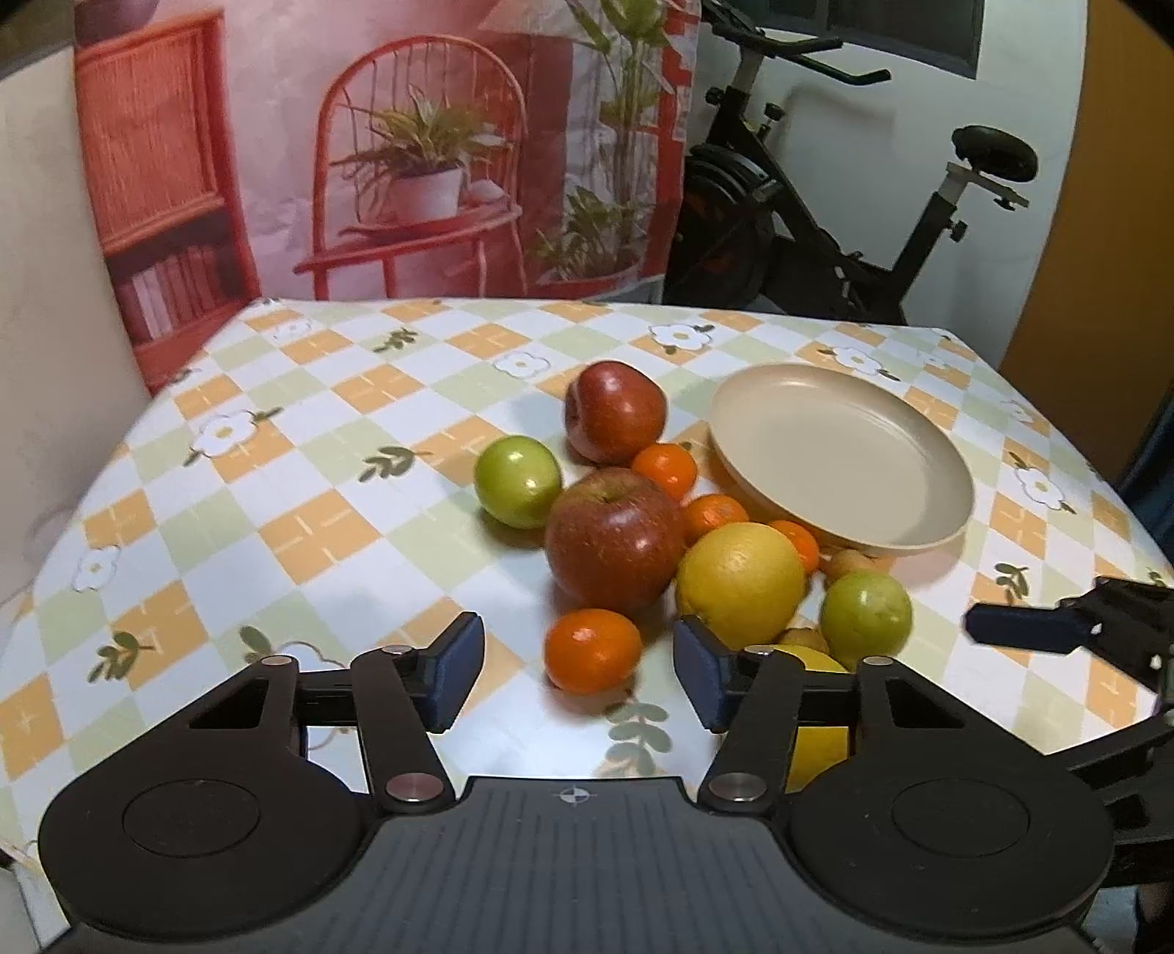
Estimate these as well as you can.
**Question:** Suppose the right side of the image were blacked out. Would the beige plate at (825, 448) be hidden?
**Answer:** yes

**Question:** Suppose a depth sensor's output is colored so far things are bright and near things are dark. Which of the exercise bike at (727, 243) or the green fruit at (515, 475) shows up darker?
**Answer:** the green fruit

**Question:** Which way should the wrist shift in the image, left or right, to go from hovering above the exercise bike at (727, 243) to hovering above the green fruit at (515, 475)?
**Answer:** left

